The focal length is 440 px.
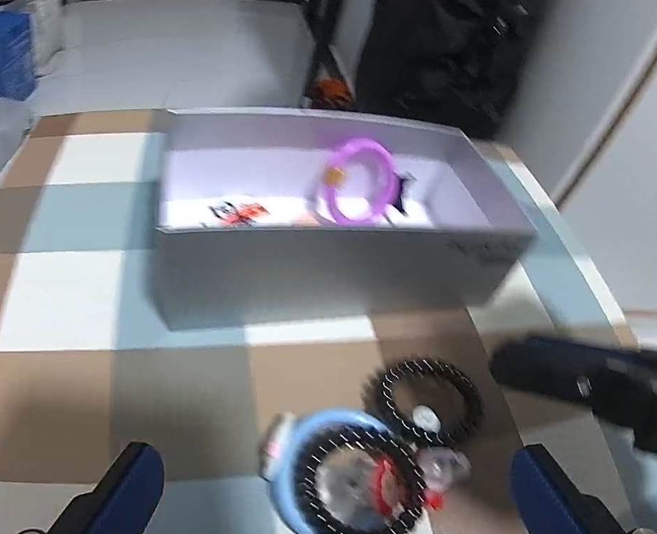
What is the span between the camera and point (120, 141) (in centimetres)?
28.5

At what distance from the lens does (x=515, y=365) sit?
0.141 metres

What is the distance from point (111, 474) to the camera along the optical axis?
81 millimetres

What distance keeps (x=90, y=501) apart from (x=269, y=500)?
0.093 meters

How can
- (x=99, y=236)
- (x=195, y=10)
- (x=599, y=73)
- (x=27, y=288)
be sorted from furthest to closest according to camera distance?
1. (x=195, y=10)
2. (x=599, y=73)
3. (x=99, y=236)
4. (x=27, y=288)

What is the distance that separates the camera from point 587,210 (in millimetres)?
519

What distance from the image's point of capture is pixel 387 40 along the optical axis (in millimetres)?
559

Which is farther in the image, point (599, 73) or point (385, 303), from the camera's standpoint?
point (599, 73)

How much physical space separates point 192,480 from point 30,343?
10.1cm

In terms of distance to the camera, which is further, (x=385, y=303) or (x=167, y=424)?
(x=385, y=303)

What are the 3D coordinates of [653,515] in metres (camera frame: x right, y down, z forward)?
(0.191, 0.135, 0.169)

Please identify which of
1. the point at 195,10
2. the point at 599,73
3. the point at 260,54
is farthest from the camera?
the point at 195,10

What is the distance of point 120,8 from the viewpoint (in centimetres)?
172.8

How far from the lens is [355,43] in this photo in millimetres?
1195

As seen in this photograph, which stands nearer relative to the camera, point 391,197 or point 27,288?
point 27,288

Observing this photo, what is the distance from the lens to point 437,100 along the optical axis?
52.9 cm

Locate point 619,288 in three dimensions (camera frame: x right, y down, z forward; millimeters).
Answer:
(557, 22, 704)

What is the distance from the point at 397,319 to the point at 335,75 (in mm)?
1258

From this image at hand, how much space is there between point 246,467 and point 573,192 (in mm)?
509

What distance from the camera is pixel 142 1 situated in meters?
1.828

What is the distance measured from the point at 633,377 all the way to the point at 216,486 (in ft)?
0.494

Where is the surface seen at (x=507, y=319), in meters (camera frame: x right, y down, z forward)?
(0.108, 0.029, 0.247)

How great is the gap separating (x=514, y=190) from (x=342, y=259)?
0.242 metres
